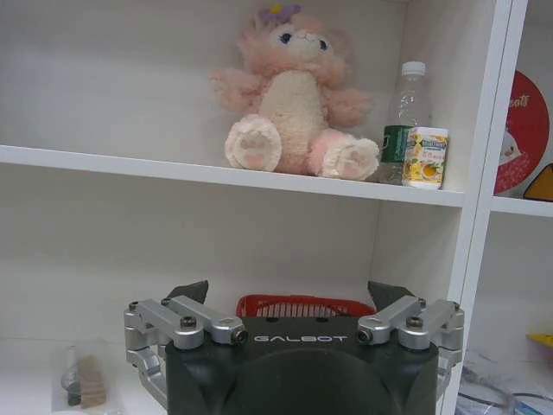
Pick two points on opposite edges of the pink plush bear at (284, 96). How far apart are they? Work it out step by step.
Physical size ≈ 22.5 cm
Endpoints: (219, 96), (369, 96)
Size in the image = 369 − 219 = 150 px
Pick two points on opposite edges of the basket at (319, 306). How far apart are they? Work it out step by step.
Physical size ≈ 24.7 cm
Endpoints: (237, 306), (367, 306)
Size in the image = 367 − 237 = 130 px
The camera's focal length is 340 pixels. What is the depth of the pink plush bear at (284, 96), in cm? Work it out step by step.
Depth = focal length × physical size ÷ size in the image = 340 × 22.5 ÷ 150 = 51.0 cm
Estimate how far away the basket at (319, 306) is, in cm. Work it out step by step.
Depth = focal length × physical size ÷ size in the image = 340 × 24.7 ÷ 130 = 64.6 cm
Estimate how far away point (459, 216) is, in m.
0.41
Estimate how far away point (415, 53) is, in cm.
55.9
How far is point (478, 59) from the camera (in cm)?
40.5
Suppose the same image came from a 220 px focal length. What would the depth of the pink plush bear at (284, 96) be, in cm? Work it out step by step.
Depth = focal length × physical size ÷ size in the image = 220 × 22.5 ÷ 150 = 33.0 cm
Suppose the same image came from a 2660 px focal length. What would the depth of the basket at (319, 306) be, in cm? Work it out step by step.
Depth = focal length × physical size ÷ size in the image = 2660 × 24.7 ÷ 130 = 505.4 cm
